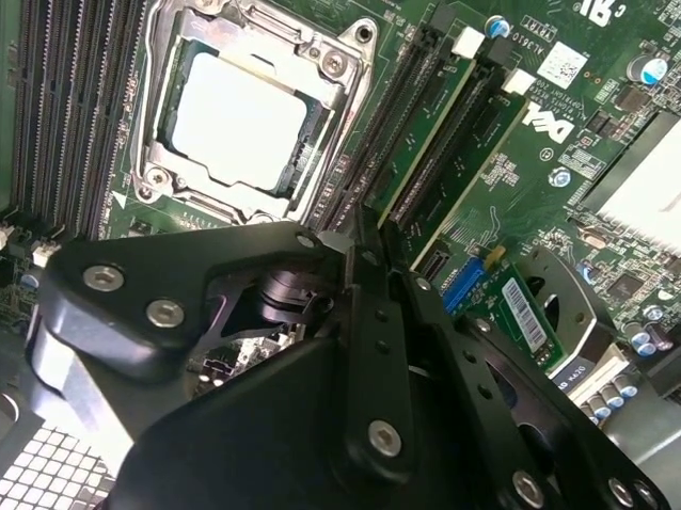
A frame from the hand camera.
Would you say pixel (428, 373) lies more than 140 mm from where the camera is? (Y/N)
Answer: N
I want to know how far pixel (577, 66) is from the camera. Report lengths in mm. Tell me briefly.
Answer: Pixel (577, 66) sits about 146 mm away.
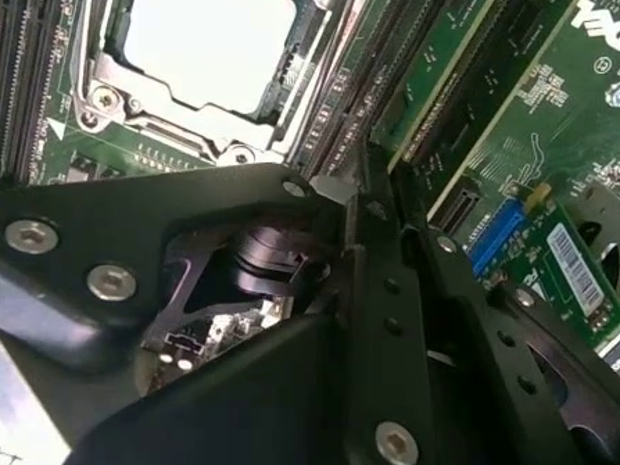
Would you say pixel (93, 125) lies more than 300 mm from where the camera is? (Y/N)
Answer: N
I want to know how far pixel (106, 371) is from the camera. Report lengths in mm. Tell me briefly.
Answer: Pixel (106, 371) sits about 74 mm away.
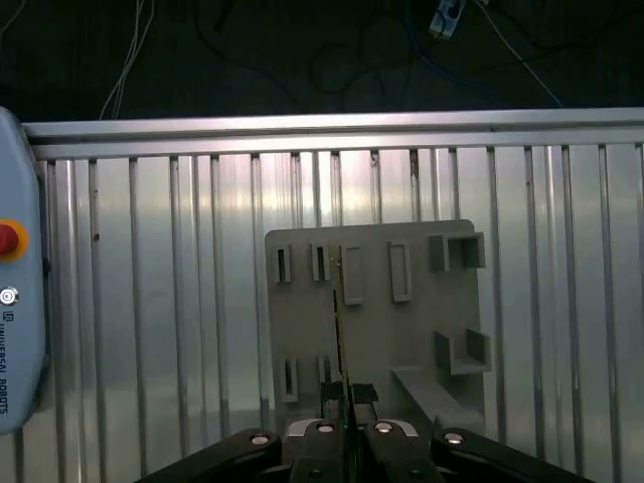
Would you say pixel (217, 18) lies more than 3000 mm from where the camera is? (Y/N)
Answer: N
I want to know how far pixel (544, 128) is from the camera. Report lengths in mm. Tell me briefly.
Answer: Pixel (544, 128) sits about 411 mm away.
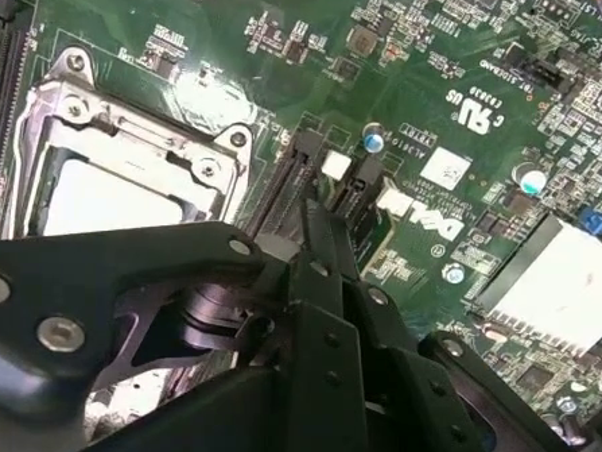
Would you say pixel (144, 378) lies more than 400 mm from where the camera is? (Y/N)
Answer: N
I want to know how far pixel (472, 278) is from the camera. Report lengths in mm. Tell me briefly.
Answer: Pixel (472, 278) sits about 203 mm away.
